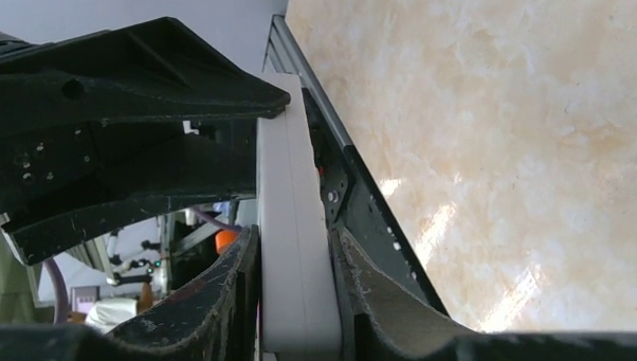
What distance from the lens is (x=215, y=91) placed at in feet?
0.608

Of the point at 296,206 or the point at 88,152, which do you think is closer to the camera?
the point at 296,206

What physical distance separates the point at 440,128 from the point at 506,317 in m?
0.145

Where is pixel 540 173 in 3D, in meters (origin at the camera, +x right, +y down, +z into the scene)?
(0.131, -0.004, 0.272)

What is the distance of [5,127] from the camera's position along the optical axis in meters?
0.164

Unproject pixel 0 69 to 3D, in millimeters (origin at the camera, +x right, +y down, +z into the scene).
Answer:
(-117, -41, 164)

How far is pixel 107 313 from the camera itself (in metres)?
2.585

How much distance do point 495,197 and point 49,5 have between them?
672 mm

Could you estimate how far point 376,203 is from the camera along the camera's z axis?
45.3cm

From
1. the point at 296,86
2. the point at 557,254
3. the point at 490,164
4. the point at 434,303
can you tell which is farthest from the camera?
the point at 434,303

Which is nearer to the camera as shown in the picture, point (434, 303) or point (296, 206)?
point (296, 206)

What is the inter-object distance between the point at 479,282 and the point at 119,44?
270 mm

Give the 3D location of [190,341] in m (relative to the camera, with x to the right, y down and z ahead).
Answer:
(-0.017, 0.021, 0.060)

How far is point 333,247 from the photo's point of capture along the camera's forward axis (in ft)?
0.407

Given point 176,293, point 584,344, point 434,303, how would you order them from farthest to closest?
point 434,303 > point 176,293 > point 584,344

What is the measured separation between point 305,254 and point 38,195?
142 mm

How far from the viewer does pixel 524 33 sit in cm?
28.0

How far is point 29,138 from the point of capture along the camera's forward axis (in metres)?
0.186

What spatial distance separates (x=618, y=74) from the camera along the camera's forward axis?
0.226m

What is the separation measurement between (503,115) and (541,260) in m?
0.094

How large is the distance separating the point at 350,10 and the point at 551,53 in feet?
0.937

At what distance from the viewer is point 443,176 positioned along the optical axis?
35.7 cm

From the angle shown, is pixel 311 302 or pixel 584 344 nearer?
pixel 584 344
